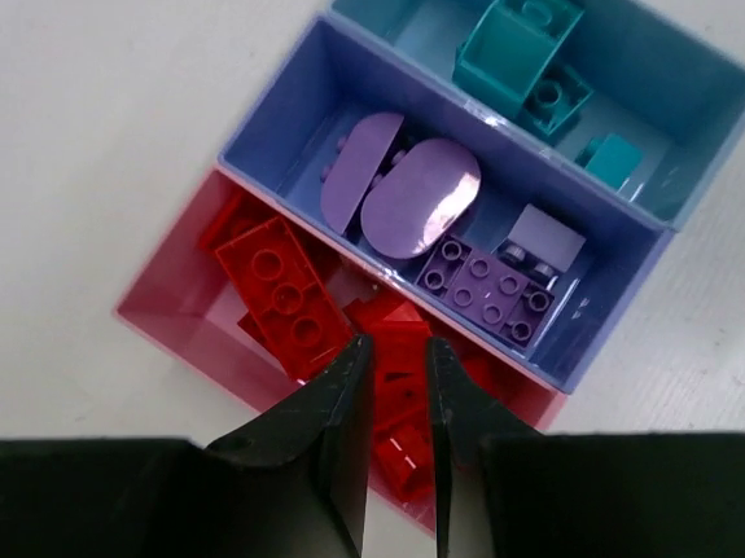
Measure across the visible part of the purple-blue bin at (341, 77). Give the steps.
Physical size ≈ 16.5 cm
Opposite edges: (269, 85), (619, 314)
Size in pixels = √((619 - 269)² + (314 - 85)²) = 418 px
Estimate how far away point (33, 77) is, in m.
0.281
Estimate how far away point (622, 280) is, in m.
0.201
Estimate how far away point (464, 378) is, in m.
0.107
